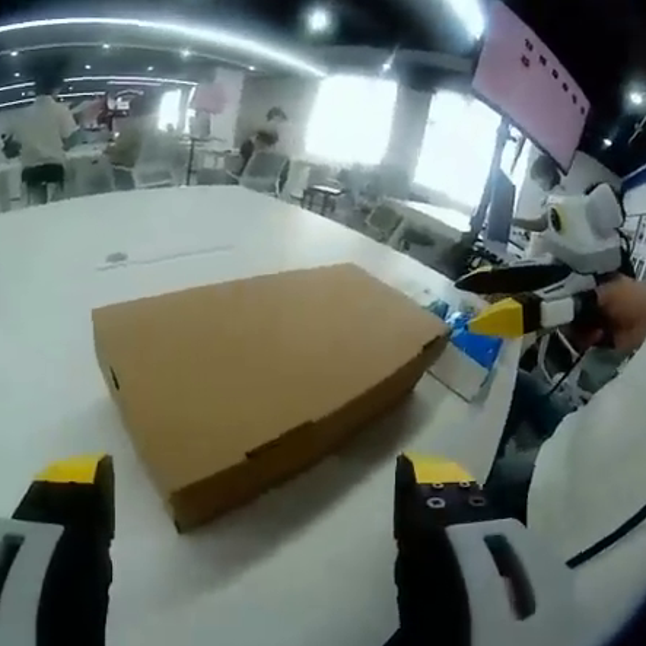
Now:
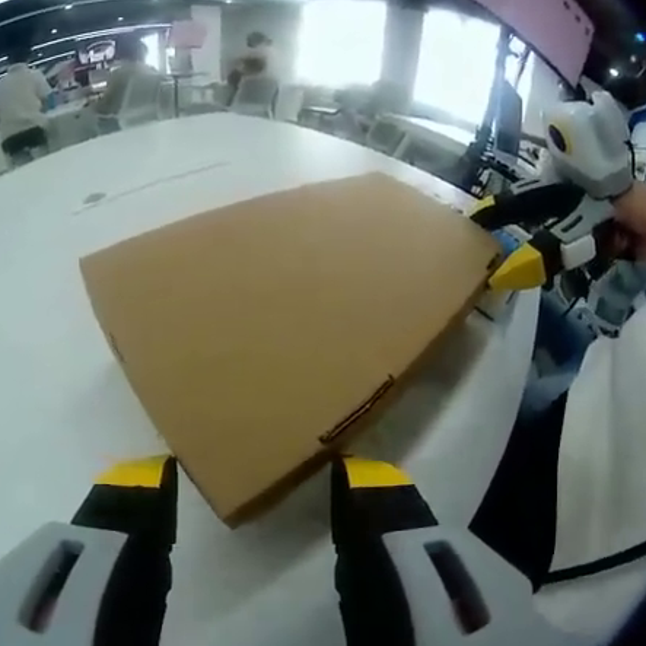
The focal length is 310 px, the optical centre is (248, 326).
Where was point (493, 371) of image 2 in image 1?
[458, 451]
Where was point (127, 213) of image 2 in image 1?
[139, 280]
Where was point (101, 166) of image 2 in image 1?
[116, 225]
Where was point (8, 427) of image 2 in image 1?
[15, 458]
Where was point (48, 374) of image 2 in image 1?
[59, 418]
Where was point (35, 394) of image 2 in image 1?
[45, 434]
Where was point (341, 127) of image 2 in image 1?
[344, 208]
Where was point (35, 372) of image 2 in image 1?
[46, 414]
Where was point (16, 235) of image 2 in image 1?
[32, 277]
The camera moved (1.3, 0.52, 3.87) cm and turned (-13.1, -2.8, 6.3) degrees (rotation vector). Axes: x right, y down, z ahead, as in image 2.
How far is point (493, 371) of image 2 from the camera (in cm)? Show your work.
Match in image 1: (458, 451)
Lens distortion: too large to triangulate
Depth: about 22.3 cm
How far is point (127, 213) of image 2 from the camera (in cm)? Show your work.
Match in image 1: (139, 280)
Lens distortion: too large to triangulate
Depth: about 38.2 cm
